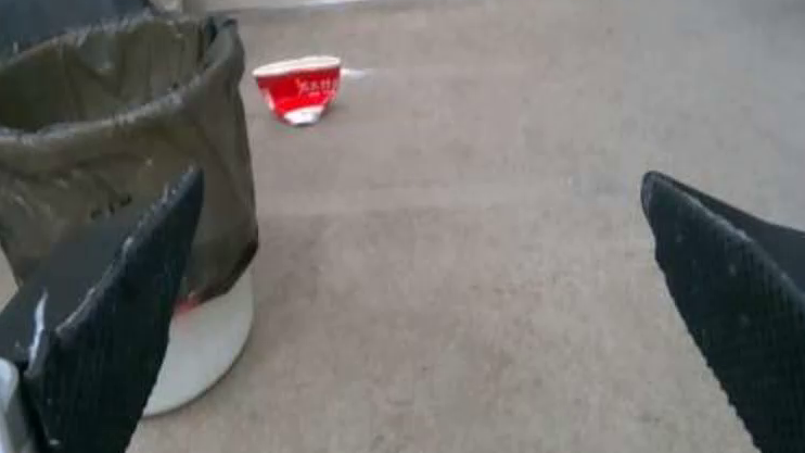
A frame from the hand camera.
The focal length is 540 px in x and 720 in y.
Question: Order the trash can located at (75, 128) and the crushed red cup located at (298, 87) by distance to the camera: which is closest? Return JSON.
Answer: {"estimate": "trash can"}

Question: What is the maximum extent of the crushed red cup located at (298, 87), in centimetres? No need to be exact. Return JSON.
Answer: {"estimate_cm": 13}

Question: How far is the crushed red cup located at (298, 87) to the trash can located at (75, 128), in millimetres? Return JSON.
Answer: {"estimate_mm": 589}

